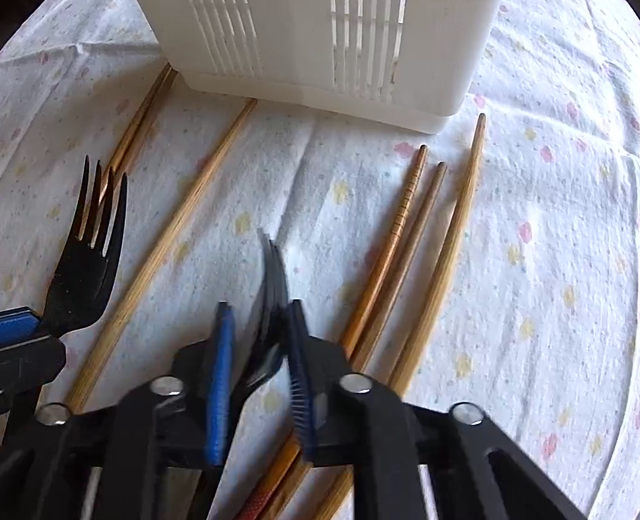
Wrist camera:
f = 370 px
From the viewpoint of this photo, the spot at [181, 293] is 0.137 meters away.
Judging by eye, the spot at [153, 53] is 0.177 meters from the camera.
Compared with the spot at [310, 447], the spot at [214, 484] is farther from the lens by 0.044 meters.
The real-world distance between the spot at [545, 229] and the spot at [310, 447] is approximately 0.134 meters.
distance from the spot at [153, 53] to the spot at [16, 387] is roughly 0.191 meters
In this image, the depth of the spot at [16, 387] is roughly 0.073 meters.
distance from the spot at [214, 484] to the spot at [472, 118] is roughly 0.189 meters
